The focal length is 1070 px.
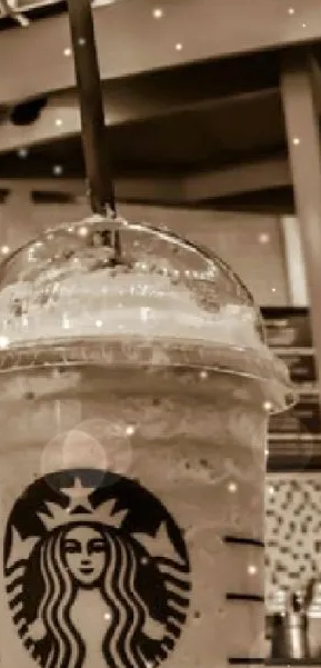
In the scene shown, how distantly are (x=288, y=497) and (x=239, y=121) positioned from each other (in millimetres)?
1717

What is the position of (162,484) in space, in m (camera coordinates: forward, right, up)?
(0.93, 0.00, -0.13)

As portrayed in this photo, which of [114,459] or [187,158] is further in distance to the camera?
[187,158]

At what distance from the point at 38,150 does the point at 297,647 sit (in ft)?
6.07

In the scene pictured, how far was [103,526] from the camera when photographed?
2.97ft

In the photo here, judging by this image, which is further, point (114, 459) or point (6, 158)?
point (6, 158)

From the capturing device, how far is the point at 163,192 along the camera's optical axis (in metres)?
3.58

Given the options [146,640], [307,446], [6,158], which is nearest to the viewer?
[146,640]

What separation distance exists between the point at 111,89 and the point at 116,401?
80.2 inches

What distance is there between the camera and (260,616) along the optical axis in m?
0.99

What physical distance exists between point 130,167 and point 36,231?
3.41ft

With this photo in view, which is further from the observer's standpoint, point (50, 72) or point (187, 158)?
point (187, 158)

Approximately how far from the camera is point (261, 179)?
3.46m

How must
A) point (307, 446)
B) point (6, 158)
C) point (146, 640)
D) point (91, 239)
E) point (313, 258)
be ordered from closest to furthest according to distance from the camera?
point (146, 640)
point (91, 239)
point (313, 258)
point (6, 158)
point (307, 446)

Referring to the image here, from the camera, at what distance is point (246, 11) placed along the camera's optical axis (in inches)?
104

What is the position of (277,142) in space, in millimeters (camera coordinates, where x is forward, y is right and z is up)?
(3272, 357, 584)

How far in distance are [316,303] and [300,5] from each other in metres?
0.75

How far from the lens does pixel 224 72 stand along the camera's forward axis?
2.76 metres

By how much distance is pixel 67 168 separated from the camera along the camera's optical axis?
3.31 m

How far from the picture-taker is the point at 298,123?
2599mm

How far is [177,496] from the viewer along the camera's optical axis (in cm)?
93

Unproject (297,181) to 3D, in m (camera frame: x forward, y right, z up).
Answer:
(2.54, 0.32, 0.36)

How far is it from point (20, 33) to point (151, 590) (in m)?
2.27
